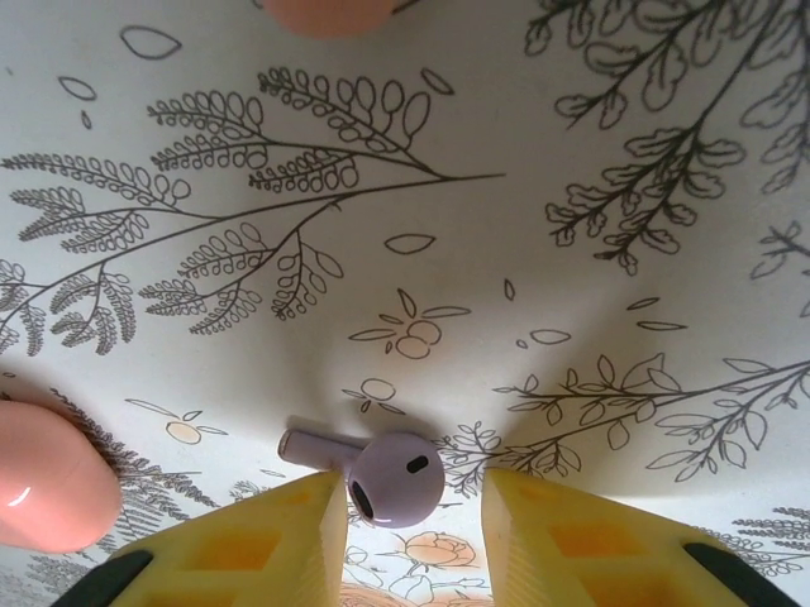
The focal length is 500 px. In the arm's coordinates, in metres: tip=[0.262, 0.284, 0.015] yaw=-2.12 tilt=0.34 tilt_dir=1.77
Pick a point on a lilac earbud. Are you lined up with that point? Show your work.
Lilac earbud: at (395, 478)
Where the gripper would land: (415, 491)
Gap right in the picture: about -0.002 m
Gap up in the picture: about 0.011 m
Picture right, in the arm's axes = (cos(yaw), sin(yaw)) = (cos(-2.12), sin(-2.12)) = (-0.522, -0.853)
Picture up, in the arm's axes = (-sin(yaw), cos(yaw)) = (0.853, -0.522)
Move = gap right * picture right + gap up * picture up = -0.002 * (-0.522, -0.853) + 0.011 * (0.853, -0.522) = (0.010, -0.004) m
Goal = tip + move = (0.262, 0.284) + (0.010, -0.004) = (0.272, 0.280) m
Length of the move = sqrt(0.010^2 + (-0.004)^2) = 0.011 m
Lined up (within 0.02 m)? 0.011 < 0.02, so yes
